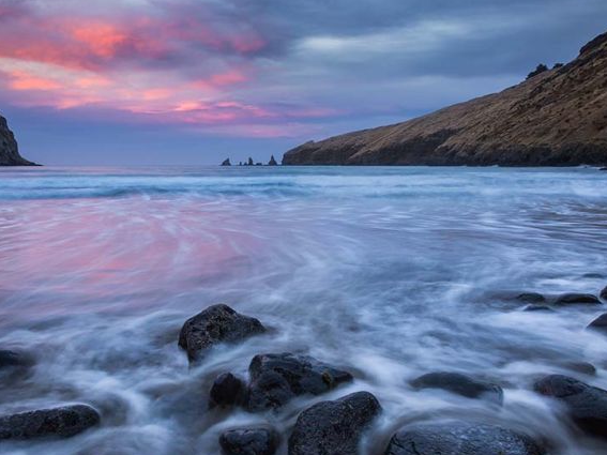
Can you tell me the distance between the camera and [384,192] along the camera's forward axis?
24180 mm

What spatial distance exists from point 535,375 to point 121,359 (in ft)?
10.2

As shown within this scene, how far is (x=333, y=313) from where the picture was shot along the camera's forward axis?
4916mm

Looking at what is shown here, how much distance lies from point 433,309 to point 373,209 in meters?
11.4

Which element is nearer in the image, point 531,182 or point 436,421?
point 436,421

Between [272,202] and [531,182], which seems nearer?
[272,202]

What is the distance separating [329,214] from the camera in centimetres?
1451

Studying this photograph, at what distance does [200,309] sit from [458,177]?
109ft

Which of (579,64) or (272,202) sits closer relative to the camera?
(272,202)

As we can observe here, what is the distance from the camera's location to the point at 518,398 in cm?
301

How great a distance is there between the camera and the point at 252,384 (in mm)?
2841

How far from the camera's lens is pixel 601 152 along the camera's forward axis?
39.2 m

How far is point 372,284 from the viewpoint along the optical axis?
6.12 m

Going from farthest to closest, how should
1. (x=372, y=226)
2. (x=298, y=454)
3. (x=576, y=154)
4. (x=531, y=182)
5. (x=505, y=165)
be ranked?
(x=505, y=165) → (x=576, y=154) → (x=531, y=182) → (x=372, y=226) → (x=298, y=454)

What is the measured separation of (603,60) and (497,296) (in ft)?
196

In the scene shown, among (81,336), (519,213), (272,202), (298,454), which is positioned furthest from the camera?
(272,202)

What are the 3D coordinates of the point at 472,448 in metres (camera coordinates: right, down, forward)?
(0.73, 0.96, 2.08)

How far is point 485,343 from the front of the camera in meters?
4.03

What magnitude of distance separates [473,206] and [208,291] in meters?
13.4

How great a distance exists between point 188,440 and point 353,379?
47.8 inches

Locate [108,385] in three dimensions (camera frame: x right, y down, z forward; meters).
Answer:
(-1.38, 1.12, 3.25)

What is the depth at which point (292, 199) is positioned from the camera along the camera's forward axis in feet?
66.2

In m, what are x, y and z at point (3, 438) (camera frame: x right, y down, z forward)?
(-1.57, 1.10, 2.38)
